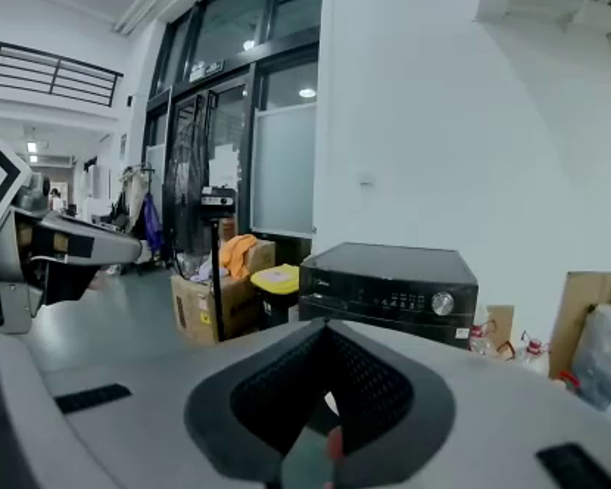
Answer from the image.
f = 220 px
1. the surface at (305,130) vs the surface at (449,248), which is further away
The surface at (305,130)
2. closer to camera: the surface at (354,229) or the surface at (426,240)?
The surface at (426,240)
3. does the surface at (390,18) sit further than 80 cm away from the lens
Yes
